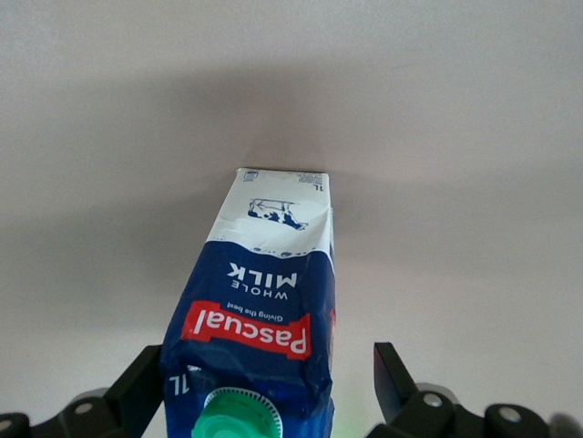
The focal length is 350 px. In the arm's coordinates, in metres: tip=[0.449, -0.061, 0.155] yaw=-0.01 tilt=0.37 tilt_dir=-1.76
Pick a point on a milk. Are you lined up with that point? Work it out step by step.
Milk: at (264, 274)
Going straight down, the gripper lands at: (290, 206)
Gap right in the image ≈ -0.006 m
Gap up in the image ≈ 0.019 m (as if seen from straight overhead; perspective puts the point's pixel below the landing spot)
Image right, in the arm's axes = (cos(yaw), sin(yaw)) = (cos(-0.01), sin(-0.01)) = (1.000, -0.010)
Image up, in the arm's axes = (-sin(yaw), cos(yaw)) = (0.010, 1.000)
Move = gap right · image right + gap up · image up = -0.006 · (1.000, -0.010) + 0.019 · (0.010, 1.000) = (-0.006, 0.019) m
Target = tip + move = (0.449, -0.061) + (-0.006, 0.019) = (0.443, -0.042) m
Length of the move = √((-0.006)² + 0.019²) = 0.01992 m
Lined up (within 0.02 m)? 0.01992 < 0.02, so yes
